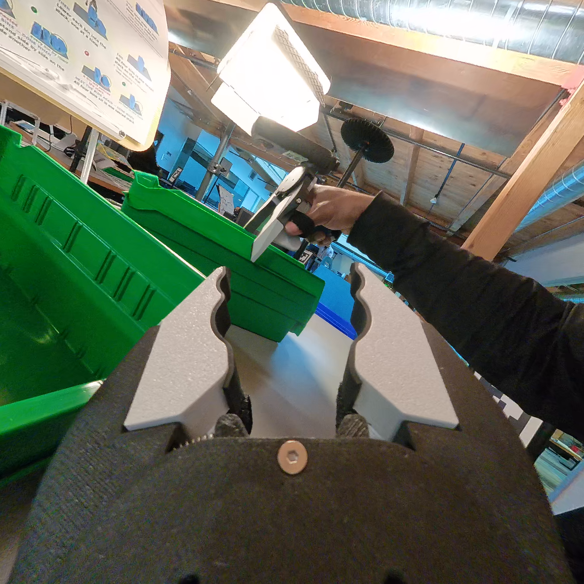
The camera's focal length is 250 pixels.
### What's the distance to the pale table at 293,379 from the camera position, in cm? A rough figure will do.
About 33 cm from the camera.

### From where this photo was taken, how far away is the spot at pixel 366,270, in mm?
It's 123 mm away.

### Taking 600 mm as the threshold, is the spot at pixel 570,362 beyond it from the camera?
no

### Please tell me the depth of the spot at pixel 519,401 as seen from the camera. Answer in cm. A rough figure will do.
About 30 cm from the camera.

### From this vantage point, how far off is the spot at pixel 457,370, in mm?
73 mm or so.

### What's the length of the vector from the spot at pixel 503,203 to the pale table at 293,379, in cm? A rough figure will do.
About 196 cm.

